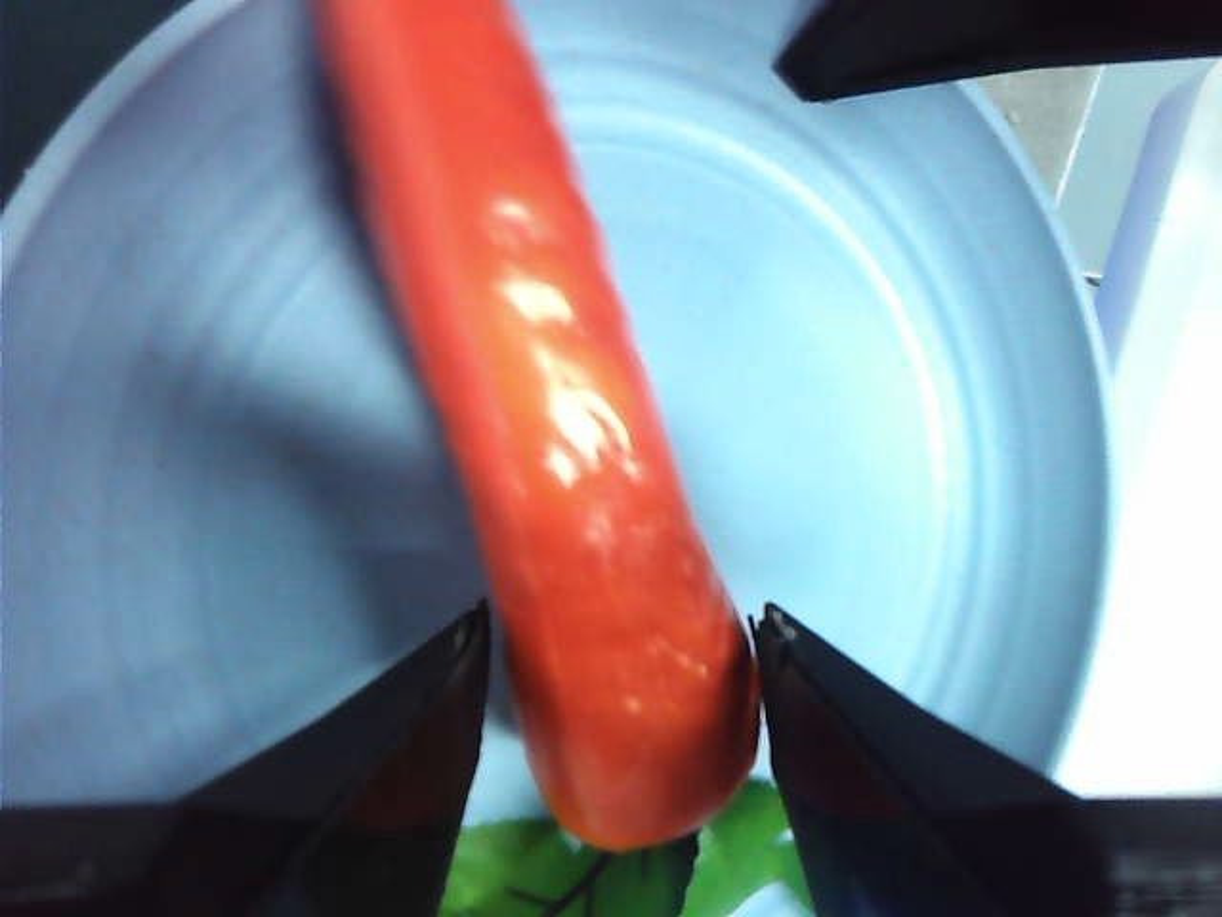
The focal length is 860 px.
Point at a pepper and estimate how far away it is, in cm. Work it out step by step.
Pixel: (631, 654)
Endpoints: (445, 434), (644, 374)
Size in pixels = sqrt((644 - 445)^2 + (434 - 374)^2) = 208 px
True size ≈ 3.0 cm
Distance = focal length * true size / size in pixels = 860 * 3.0 / 208 = 12.4 cm
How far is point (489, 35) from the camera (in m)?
0.12
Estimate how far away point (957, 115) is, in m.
0.18
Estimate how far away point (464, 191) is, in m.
0.12
